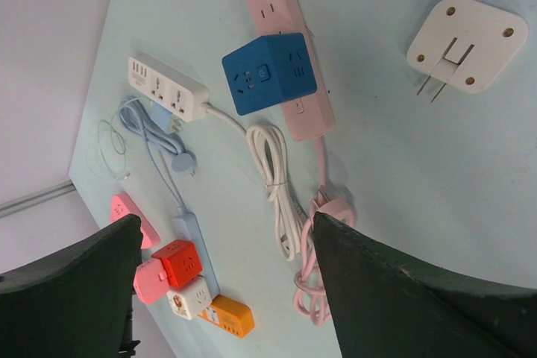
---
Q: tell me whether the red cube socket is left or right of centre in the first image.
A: Left.
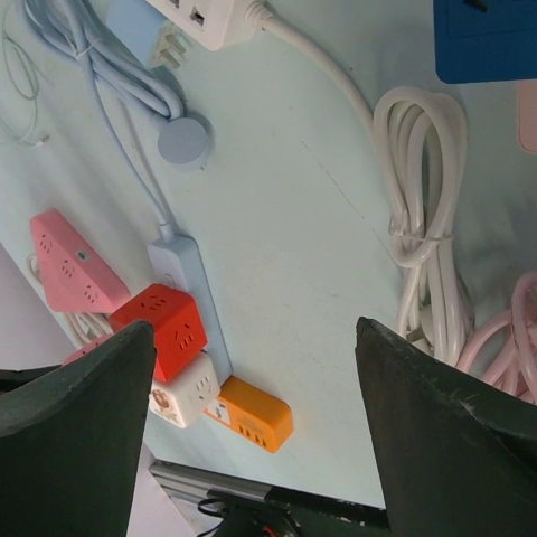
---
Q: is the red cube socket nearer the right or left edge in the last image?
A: Left.
